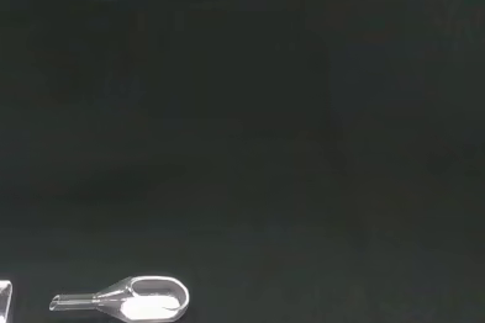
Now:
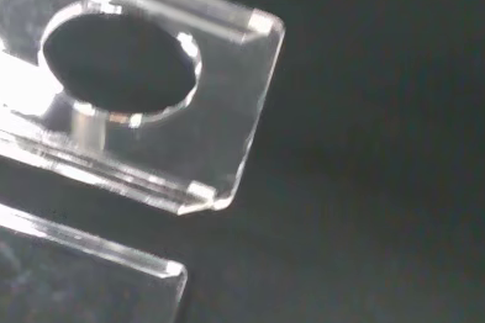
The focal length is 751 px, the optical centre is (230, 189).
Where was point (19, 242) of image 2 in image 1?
out of view
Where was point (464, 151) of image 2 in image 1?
[189, 146]
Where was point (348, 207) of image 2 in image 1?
[115, 206]
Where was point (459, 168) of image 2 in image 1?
[187, 157]
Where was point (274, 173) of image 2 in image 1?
[60, 204]
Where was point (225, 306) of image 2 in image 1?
[42, 289]
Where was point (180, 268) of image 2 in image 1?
[7, 282]
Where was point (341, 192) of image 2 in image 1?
[108, 199]
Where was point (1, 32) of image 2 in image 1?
out of view
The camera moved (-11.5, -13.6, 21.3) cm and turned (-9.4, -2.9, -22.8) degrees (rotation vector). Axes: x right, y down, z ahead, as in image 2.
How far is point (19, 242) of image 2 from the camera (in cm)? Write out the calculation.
Same point in image 1: out of view, so can't triangulate
Depth by eye ≈ 38.2 cm
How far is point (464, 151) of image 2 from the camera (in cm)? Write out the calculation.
Same point in image 1: (189, 146)
Lens distortion: small
With the camera's turn undone = (189, 146) rotated by (9.4, 2.9, 22.8) degrees = (271, 18)
Parallax in x = 271 − 464 = -193 px
Pixels from centre = 271 − 230 = 41 px
Depth = (focal length × move right − pixels from centre × move ahead) ÷ parallax = (751 × (-11.5) − 41 × 21.3) ÷ (-193) = (-8636.5 − 873.3) ÷ (-193) = -9509.8 ÷ (-193) = 49.3 cm
